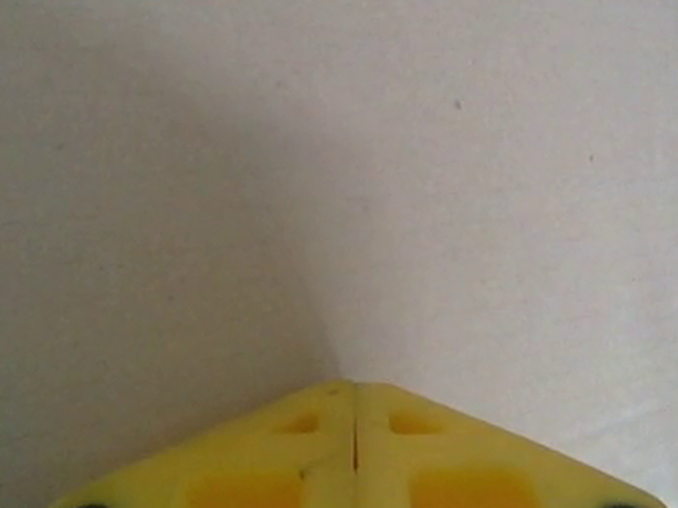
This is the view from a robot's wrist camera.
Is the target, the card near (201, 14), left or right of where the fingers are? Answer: left
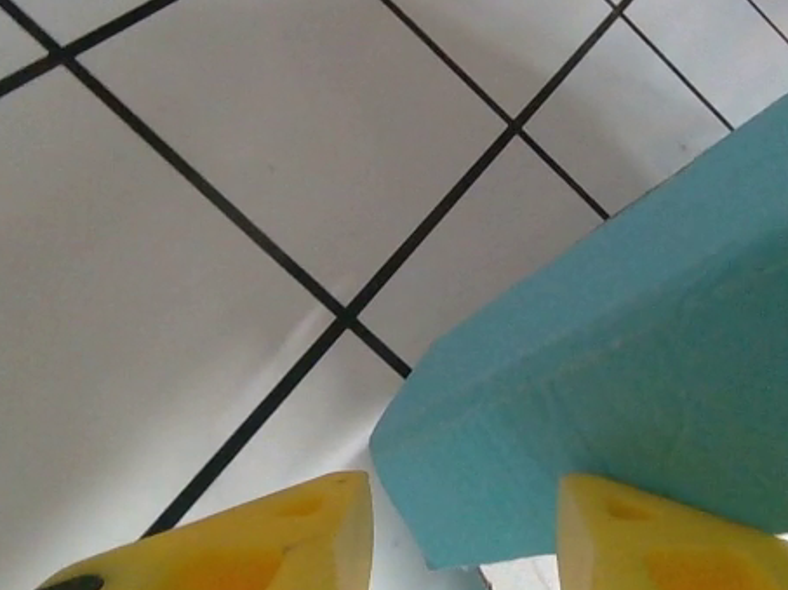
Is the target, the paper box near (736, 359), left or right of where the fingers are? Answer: right
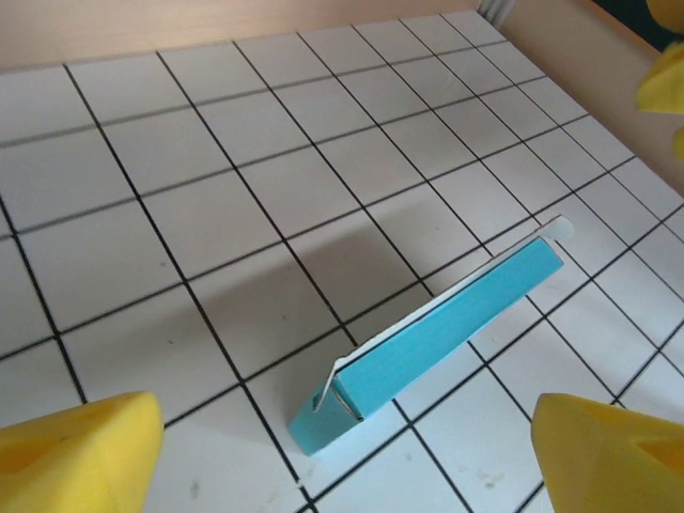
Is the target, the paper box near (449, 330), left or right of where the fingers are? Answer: right
